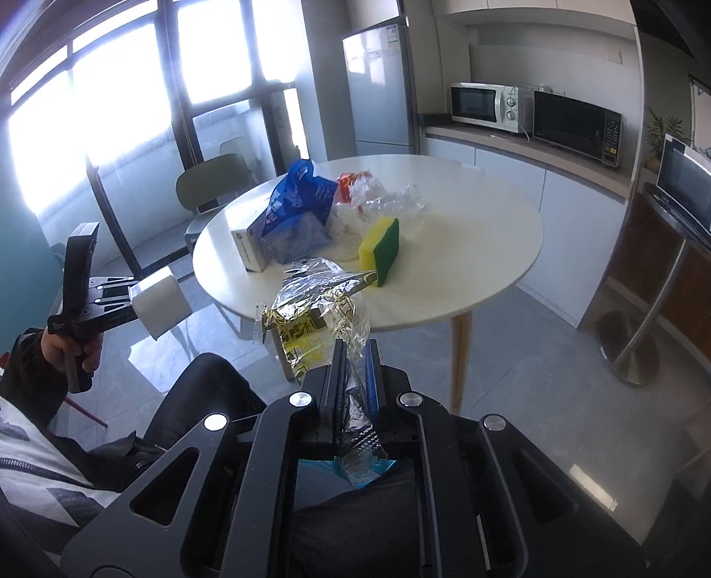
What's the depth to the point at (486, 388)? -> 0.91 m
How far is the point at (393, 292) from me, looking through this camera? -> 0.33 m
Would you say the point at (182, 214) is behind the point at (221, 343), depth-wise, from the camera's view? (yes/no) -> yes
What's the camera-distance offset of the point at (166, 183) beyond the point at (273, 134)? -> 0.30 m
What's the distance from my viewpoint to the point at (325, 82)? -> 1.53 m
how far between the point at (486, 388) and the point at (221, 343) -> 1.27 m
